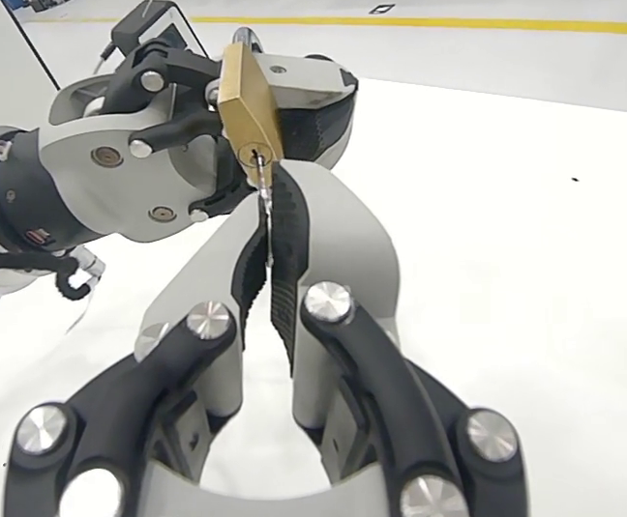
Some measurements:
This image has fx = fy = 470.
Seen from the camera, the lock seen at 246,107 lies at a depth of 13.7 cm.
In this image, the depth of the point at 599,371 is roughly 26.9 cm.
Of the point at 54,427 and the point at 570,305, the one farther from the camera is the point at 570,305.
